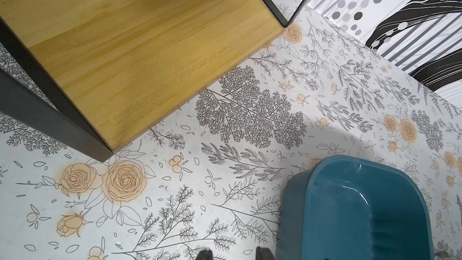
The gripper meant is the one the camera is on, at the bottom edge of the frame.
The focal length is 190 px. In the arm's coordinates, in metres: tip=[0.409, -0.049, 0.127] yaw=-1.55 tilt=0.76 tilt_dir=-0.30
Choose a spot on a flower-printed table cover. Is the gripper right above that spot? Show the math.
Flower-printed table cover: at (86, 235)
Where the gripper would land: (199, 225)
Error right in the image ≈ -0.103 m
Error up in the image ≈ -0.004 m
Image right, in the arm's axes = (cos(yaw), sin(yaw)) = (cos(-1.55), sin(-1.55)) = (0.021, -1.000)
Image up, in the arm's axes = (-sin(yaw), cos(yaw)) = (1.000, 0.021)
Move = error right · image right + error up · image up = -0.103 · (0.021, -1.000) + (-0.004) · (1.000, 0.021) = (-0.006, 0.103) m
New position = tip + move = (0.409, -0.049) + (-0.006, 0.103) = (0.403, 0.054) m
Length of the move = √((-0.006)² + 0.103²) = 0.103 m
Lined up (within 0.02 m)? 0.103 ≥ 0.02, so no
